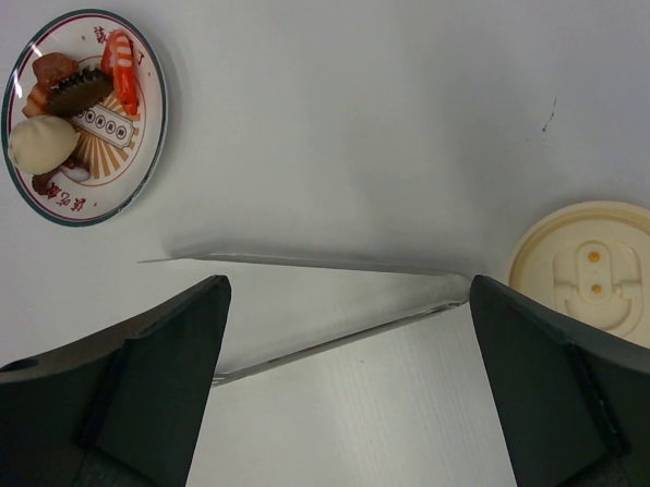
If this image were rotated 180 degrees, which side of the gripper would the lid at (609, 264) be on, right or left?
Left.
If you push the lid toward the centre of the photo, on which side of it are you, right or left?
Right.
